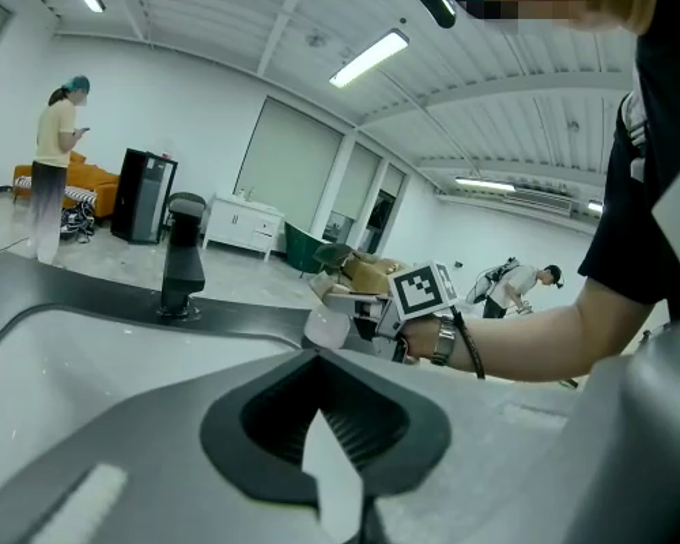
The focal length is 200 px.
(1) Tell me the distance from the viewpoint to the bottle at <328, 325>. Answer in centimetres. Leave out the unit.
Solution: 35.4
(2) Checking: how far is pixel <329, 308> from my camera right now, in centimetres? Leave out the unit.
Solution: 34.4
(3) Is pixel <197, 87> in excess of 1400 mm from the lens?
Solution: yes
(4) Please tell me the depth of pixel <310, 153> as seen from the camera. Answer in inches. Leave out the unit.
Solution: 123.8
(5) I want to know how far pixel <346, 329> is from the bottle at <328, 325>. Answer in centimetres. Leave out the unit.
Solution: 3.3
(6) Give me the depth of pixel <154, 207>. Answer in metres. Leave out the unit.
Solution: 1.643
